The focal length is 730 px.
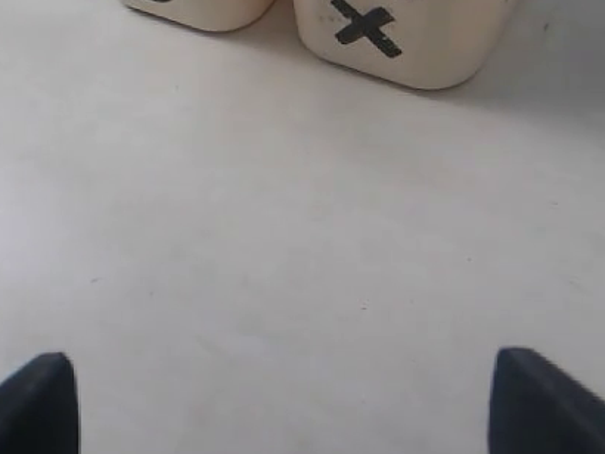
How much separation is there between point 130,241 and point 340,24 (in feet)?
0.720

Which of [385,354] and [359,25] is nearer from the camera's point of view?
[385,354]

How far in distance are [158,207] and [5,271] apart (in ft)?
0.359

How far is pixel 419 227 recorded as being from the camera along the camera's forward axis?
19.29 inches

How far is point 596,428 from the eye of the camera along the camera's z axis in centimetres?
9.2

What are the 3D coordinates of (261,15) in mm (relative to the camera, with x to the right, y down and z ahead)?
(-35, -181, 615)

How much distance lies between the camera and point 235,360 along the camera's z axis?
1.447ft

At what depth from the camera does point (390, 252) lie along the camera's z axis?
1.574ft

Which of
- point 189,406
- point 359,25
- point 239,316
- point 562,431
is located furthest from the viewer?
point 359,25

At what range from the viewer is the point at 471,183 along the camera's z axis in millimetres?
510

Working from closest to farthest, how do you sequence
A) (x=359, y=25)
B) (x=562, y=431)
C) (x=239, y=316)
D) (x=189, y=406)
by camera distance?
(x=562, y=431) → (x=189, y=406) → (x=239, y=316) → (x=359, y=25)

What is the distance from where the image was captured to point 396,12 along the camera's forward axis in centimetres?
49.9

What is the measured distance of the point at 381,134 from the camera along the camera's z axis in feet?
1.763

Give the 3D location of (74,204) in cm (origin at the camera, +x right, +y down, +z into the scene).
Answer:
(-16.1, -1.6, 51.1)

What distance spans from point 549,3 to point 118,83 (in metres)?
0.362

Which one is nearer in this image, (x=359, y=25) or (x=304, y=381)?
(x=304, y=381)

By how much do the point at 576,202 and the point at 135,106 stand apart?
33.1 cm

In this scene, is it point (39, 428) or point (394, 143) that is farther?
point (394, 143)

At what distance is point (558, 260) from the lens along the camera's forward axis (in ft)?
1.551

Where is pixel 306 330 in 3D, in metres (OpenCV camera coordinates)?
(0.002, 0.064, 0.450)

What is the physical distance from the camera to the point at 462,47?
0.521 m

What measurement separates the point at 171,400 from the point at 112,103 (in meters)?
0.251

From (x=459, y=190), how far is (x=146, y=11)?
306mm
